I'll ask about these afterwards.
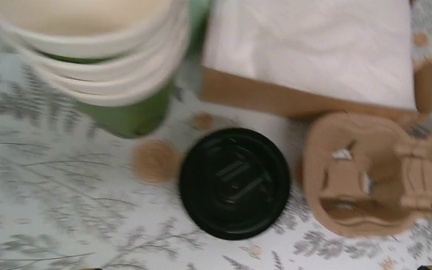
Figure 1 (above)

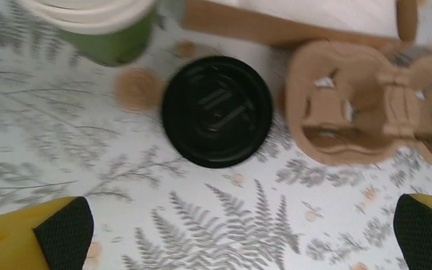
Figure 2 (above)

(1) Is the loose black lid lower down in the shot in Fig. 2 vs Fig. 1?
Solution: No
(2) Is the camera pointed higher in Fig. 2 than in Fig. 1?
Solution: No
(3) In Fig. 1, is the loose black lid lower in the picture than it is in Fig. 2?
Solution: Yes
